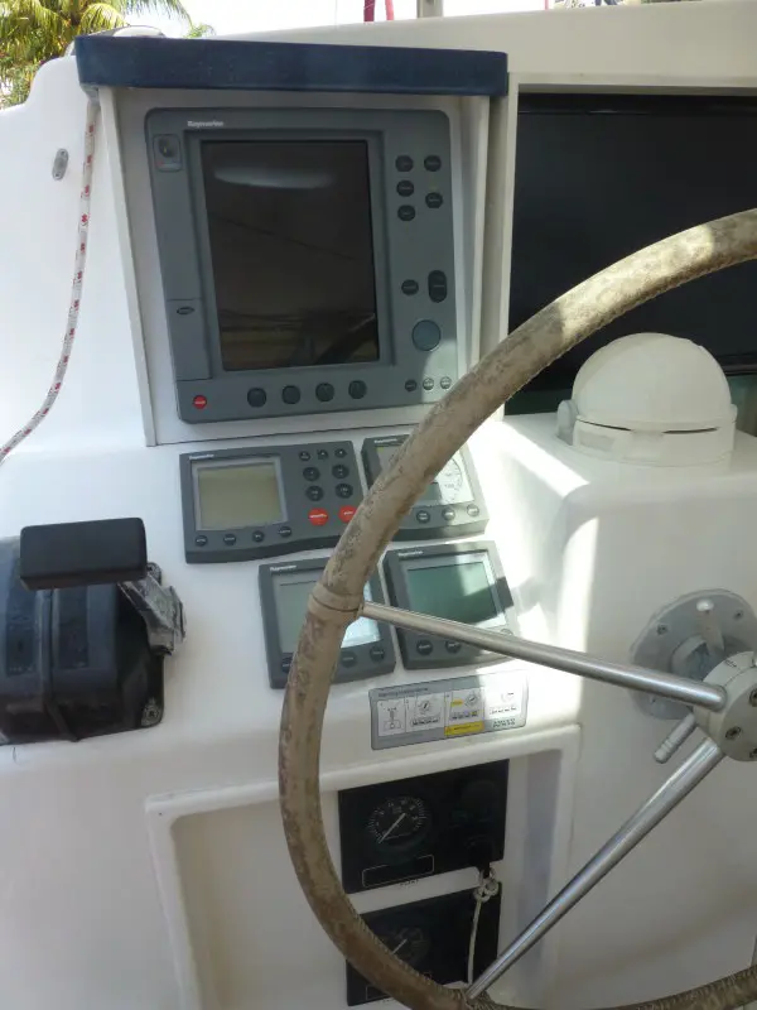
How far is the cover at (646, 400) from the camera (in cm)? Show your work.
Edges: (557, 408), (736, 408)
Physical size ≈ 18.2 cm
Size in pixels = 736 - 557 = 179 px
Focal length ≈ 700 px
Distance from the camera = focal length · physical size / size in pixels = 700 · 18.2 / 179 = 71.2 cm
